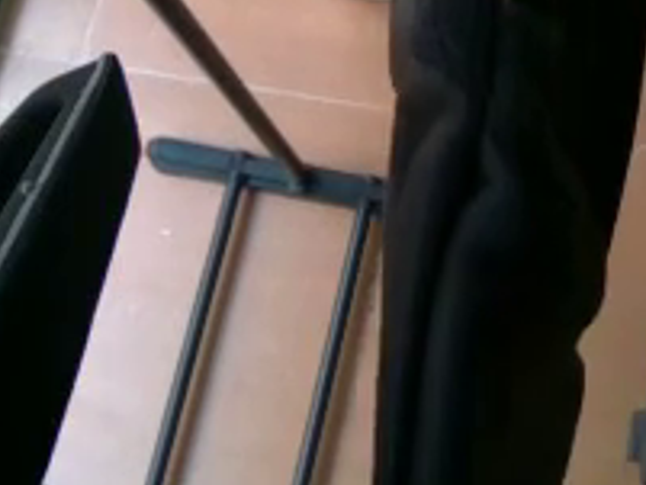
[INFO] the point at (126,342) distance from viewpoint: 128 centimeters
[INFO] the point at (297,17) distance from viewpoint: 132 centimeters
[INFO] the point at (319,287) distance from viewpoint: 124 centimeters
